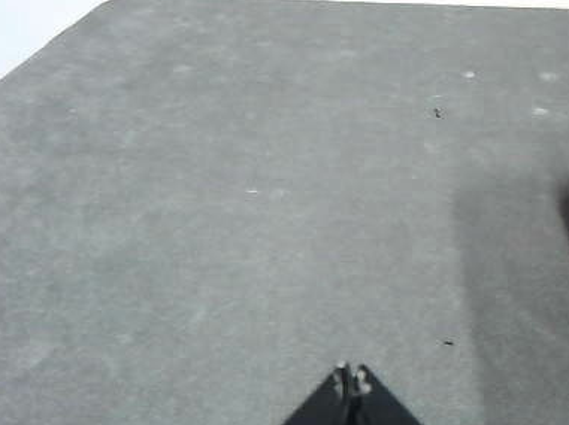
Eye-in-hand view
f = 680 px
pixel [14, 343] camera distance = 31 cm
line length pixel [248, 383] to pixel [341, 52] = 40 cm
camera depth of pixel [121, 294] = 33 cm
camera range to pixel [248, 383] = 28 cm
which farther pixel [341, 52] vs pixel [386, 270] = pixel [341, 52]
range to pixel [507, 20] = 68 cm
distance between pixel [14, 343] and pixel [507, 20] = 56 cm
